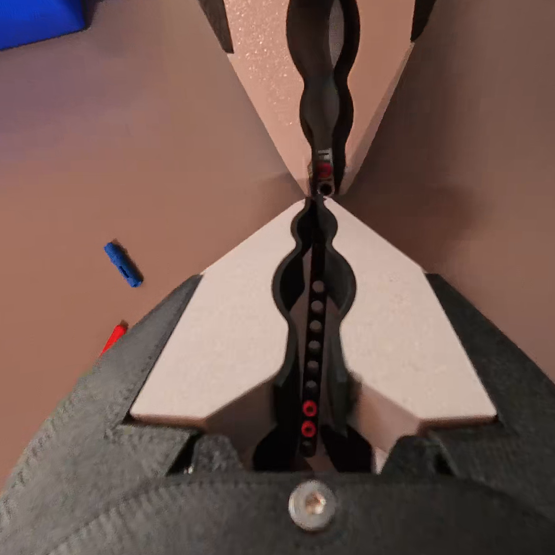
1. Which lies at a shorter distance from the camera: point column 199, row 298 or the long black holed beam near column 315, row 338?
Point column 199, row 298 is the nearer one.
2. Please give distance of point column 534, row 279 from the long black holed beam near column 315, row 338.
Roughly 9.7 cm.
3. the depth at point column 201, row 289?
Its depth is about 9.4 cm.
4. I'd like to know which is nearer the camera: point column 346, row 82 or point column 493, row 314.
The nearer one is point column 346, row 82.
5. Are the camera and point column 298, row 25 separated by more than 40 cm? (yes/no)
no
